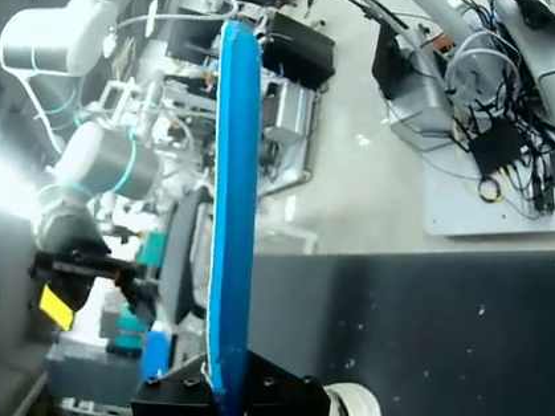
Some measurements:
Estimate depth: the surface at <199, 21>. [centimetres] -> I'd say 164 centimetres.
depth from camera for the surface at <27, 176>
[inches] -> That's 106 inches.
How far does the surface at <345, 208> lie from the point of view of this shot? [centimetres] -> 149 centimetres, roughly.
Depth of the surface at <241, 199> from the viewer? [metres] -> It's roughly 0.07 metres from the lens.
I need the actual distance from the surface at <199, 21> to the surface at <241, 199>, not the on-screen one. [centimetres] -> Somewhere around 214 centimetres.
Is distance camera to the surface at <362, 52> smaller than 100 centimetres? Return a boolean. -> False
